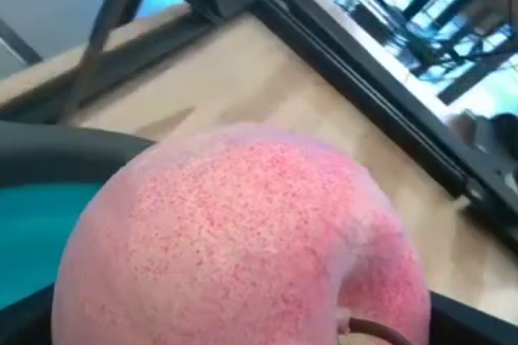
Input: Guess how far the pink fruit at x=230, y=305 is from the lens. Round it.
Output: 7 cm.
